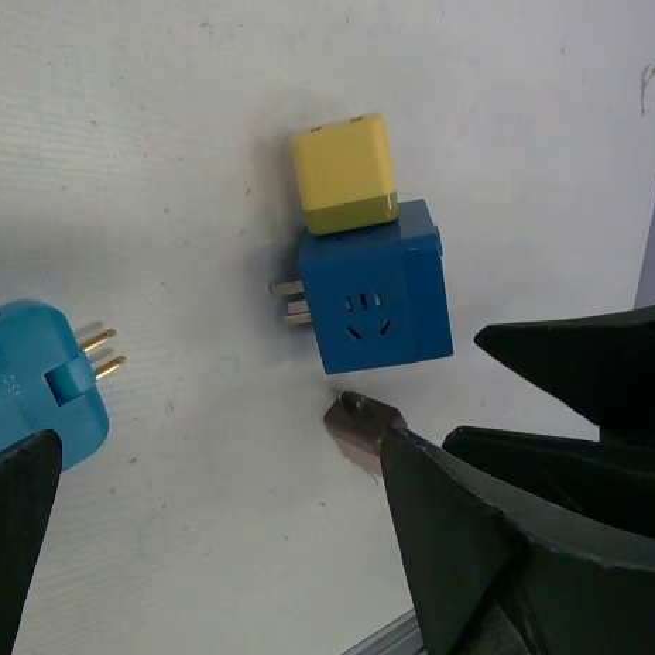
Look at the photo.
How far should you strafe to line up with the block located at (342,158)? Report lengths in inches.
1.9 inches to the right, more or less.
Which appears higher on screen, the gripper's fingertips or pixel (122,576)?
In the image, the gripper's fingertips appear higher than pixel (122,576).
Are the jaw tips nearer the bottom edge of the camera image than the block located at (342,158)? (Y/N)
Y.
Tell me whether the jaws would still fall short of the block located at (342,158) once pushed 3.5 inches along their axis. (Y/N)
Y.
